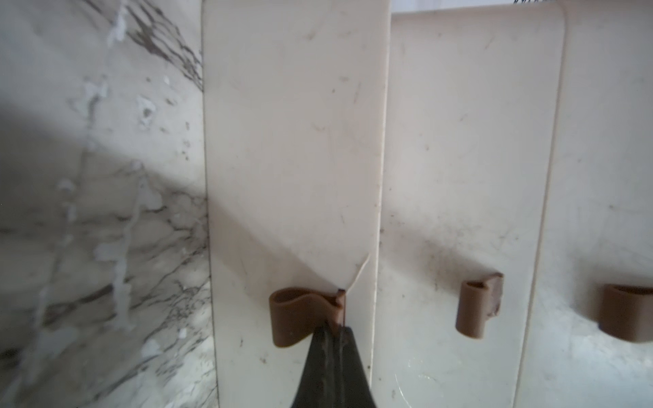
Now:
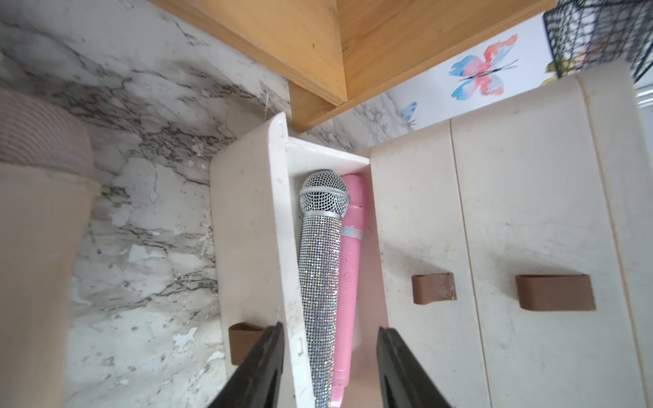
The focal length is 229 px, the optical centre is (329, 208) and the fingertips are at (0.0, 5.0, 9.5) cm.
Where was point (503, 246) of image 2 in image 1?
[595, 240]
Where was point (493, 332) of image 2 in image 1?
[540, 360]
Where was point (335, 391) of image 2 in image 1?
out of view
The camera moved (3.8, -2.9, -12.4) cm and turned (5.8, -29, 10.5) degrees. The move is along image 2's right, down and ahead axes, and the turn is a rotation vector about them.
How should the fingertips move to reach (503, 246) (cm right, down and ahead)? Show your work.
In image 1: (595, 240)
Lens distortion: small
Without the rotation = (595, 240) rotated by (-5.8, 29, -10.5) degrees = (1473, 175)
Parallax in x = 1473 - 503 = 970 px
Pixels from centre = 1473 - 329 = 1144 px
Depth = (focal length * move right - pixels from centre * move ahead) / parallax = (229 * 3.8 - 1144 * (-12.4)) / 970 = (870.2 - (-14185.6)) / 970 = 15055.8 / 970 = 15.5 cm
Right of the camera: about 11.8 cm
Down from the camera: about 2.4 cm
From the fingertips = (right, down, depth) - fingertips = (11.8, 2.4, 15.5) - (0.0, 5.0, 9.5) = (11.8, -2.6, 6.0) cm
Between the fingers? no
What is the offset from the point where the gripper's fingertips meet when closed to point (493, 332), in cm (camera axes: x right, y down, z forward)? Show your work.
In image 1: (540, 360)
Lens distortion: small
Without the rotation = (540, 360) rotated by (-5.8, 29, -10.5) degrees = (1256, 555)
Parallax in x = 1256 - 493 = 763 px
Pixels from centre = 1256 - 329 = 927 px
Depth = (focal length * move right - pixels from centre * move ahead) / parallax = (229 * 3.8 - 927 * (-12.4)) / 763 = (870.2 - (-11494.8)) / 763 = 12365 / 763 = 16.2 cm
Right of the camera: about 11.6 cm
Down from the camera: about 8.2 cm
From the fingertips = (right, down, depth) - fingertips = (11.6, 8.2, 16.2) - (0.0, 5.0, 9.5) = (11.6, 3.2, 6.7) cm
Between the fingers? no
